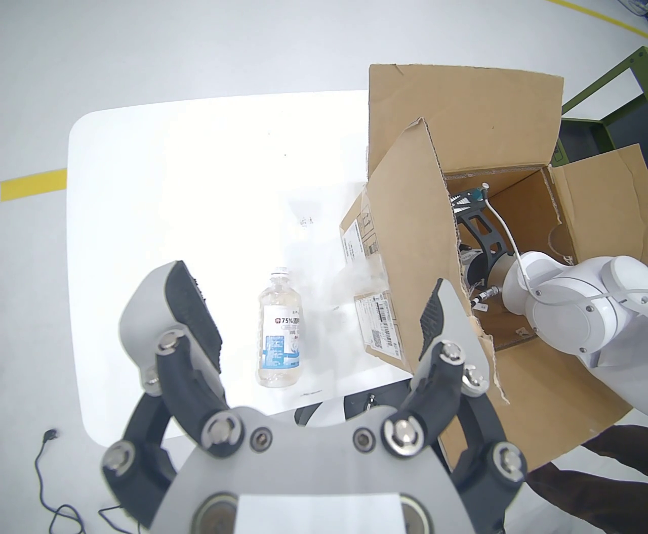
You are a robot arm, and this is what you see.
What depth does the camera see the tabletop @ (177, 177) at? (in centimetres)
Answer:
42.9 cm
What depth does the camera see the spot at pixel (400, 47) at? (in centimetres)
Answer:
137.7 cm
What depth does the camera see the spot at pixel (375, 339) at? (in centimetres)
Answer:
36.1 cm
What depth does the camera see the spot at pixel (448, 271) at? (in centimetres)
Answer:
18.2 cm
